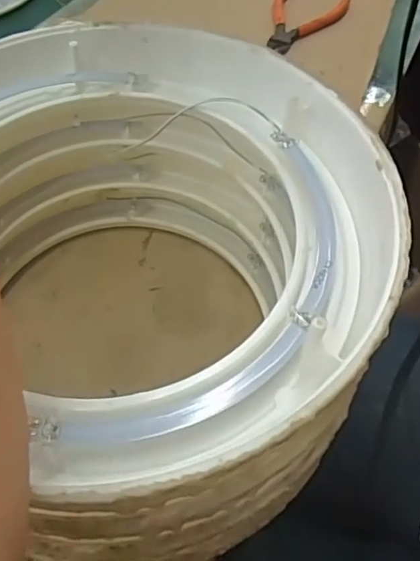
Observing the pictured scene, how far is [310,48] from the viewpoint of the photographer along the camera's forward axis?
1.505ft

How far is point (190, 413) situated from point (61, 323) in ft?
0.485

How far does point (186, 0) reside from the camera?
67.0cm

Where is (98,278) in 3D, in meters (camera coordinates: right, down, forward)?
(-0.068, -0.002, 0.324)

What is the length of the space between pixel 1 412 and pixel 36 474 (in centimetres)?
5.9

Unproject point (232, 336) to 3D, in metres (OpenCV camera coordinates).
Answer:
(0.011, 0.029, 0.311)

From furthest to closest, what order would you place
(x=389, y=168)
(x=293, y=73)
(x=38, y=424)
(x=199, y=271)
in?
(x=199, y=271) → (x=293, y=73) → (x=389, y=168) → (x=38, y=424)

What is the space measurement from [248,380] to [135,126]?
0.529 feet

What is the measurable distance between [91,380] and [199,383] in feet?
0.407

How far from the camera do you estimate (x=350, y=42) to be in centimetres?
47.6

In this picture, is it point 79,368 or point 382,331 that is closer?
point 382,331

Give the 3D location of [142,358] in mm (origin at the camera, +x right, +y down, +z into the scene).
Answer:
(-37, 41, 297)

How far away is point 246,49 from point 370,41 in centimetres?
28.5

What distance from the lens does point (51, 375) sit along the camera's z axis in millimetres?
287

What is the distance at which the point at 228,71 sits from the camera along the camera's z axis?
259mm

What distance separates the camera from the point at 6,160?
10.52 inches

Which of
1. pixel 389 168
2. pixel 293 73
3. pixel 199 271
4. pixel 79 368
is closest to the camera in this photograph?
pixel 389 168

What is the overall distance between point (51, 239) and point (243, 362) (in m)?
0.182

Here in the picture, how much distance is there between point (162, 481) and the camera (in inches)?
5.50

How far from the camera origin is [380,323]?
0.168m

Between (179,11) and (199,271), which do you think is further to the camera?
(179,11)

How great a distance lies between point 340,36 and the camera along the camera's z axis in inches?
18.82

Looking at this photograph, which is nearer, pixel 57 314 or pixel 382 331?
pixel 382 331
